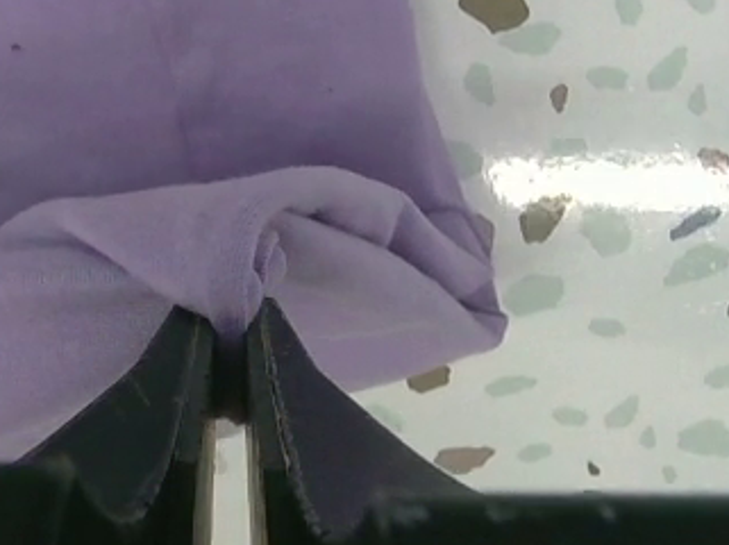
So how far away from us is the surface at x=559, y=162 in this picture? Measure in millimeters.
288
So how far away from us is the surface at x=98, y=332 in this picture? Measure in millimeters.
157
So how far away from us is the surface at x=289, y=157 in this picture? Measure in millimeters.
277
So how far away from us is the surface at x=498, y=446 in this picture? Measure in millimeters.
333
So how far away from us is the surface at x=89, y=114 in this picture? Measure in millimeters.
276
